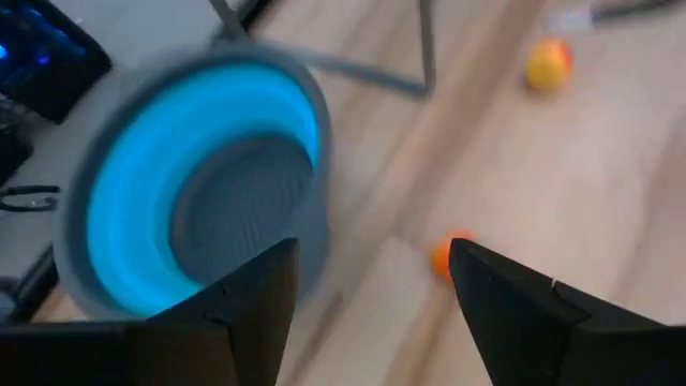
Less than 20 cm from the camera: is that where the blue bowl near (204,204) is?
No
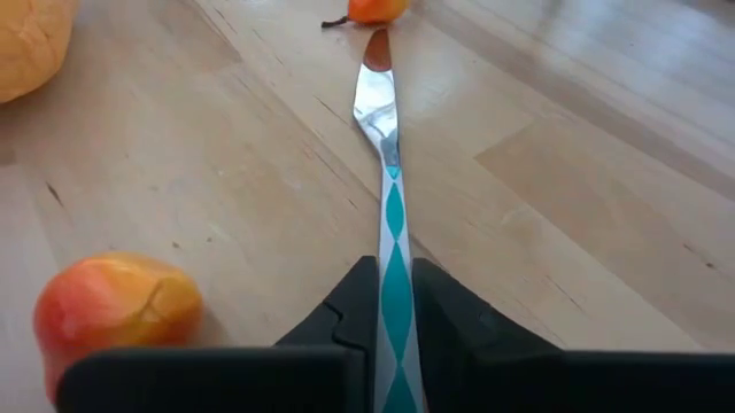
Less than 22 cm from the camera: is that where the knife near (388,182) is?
Yes
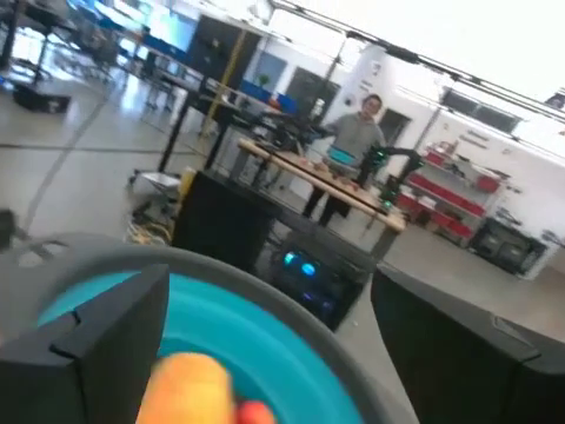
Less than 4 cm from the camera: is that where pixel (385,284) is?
No
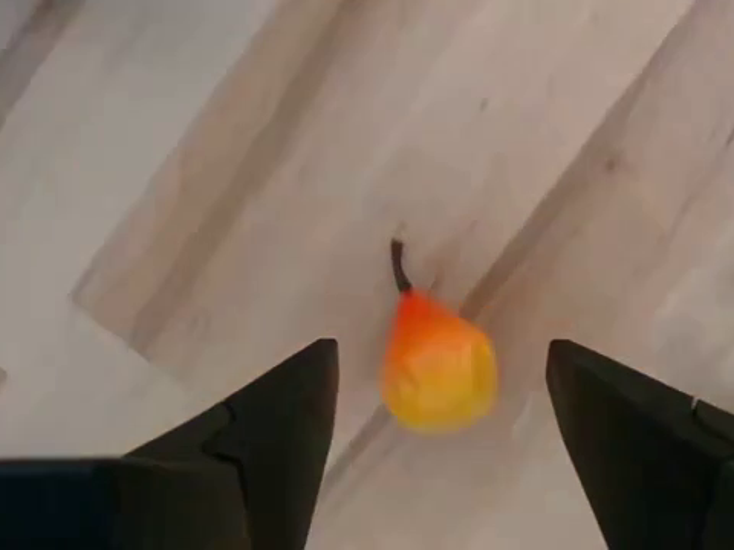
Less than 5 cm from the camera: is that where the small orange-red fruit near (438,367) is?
No
